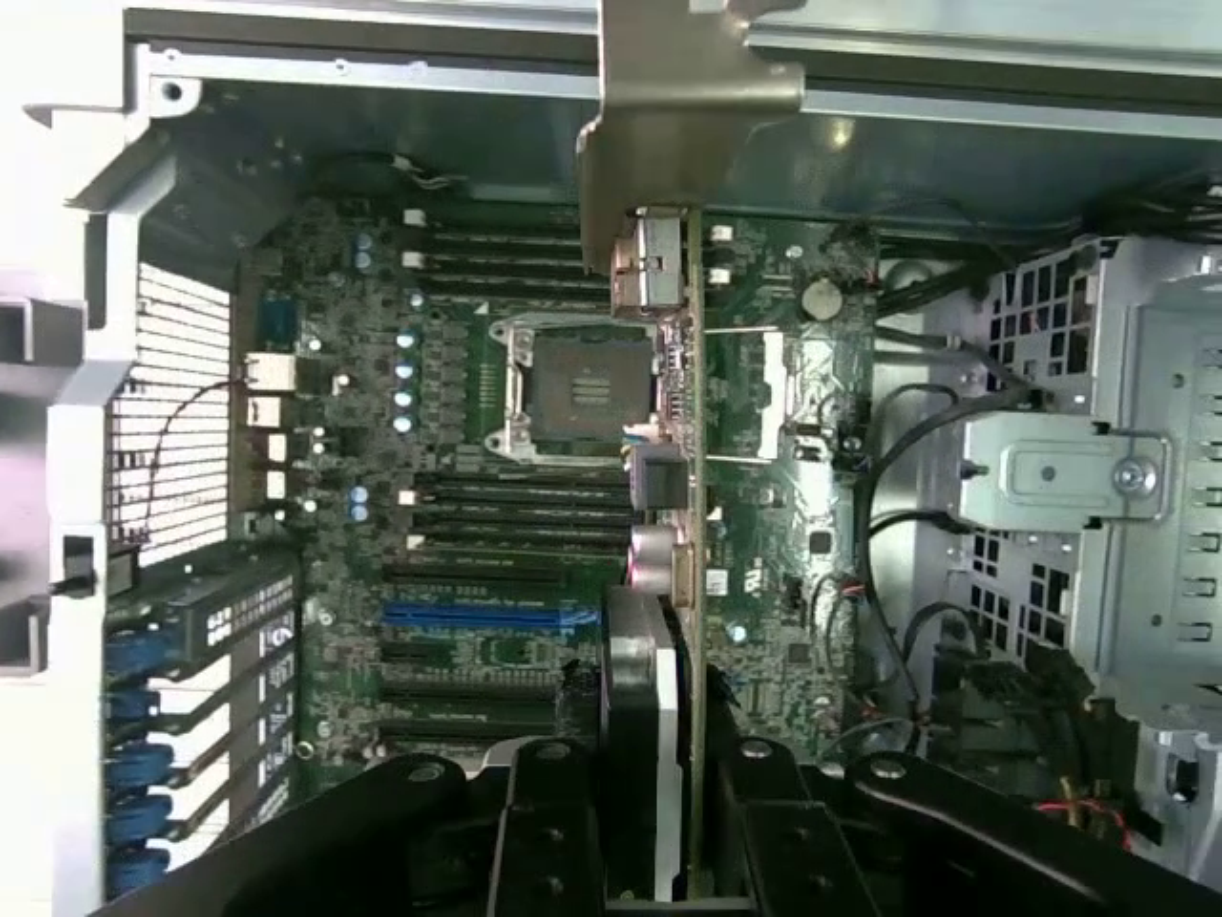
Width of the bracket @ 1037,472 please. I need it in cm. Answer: About 5 cm, judging by the image.
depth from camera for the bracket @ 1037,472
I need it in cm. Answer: Roughly 30 cm.
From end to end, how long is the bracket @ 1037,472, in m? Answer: It's about 0.09 m long.
